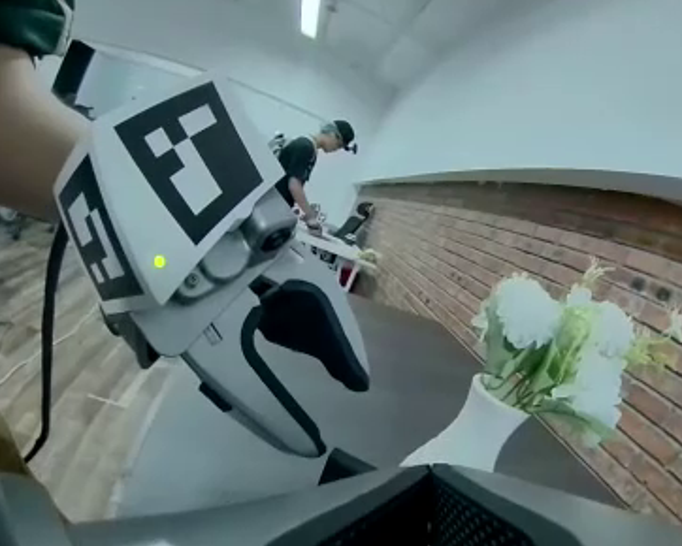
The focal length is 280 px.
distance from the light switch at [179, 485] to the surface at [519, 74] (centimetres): Light switch not visible.
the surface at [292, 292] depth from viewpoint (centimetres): 18
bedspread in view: 0.
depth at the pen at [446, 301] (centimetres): Not found.
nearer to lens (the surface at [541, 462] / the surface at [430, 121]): surface at [541, 462]
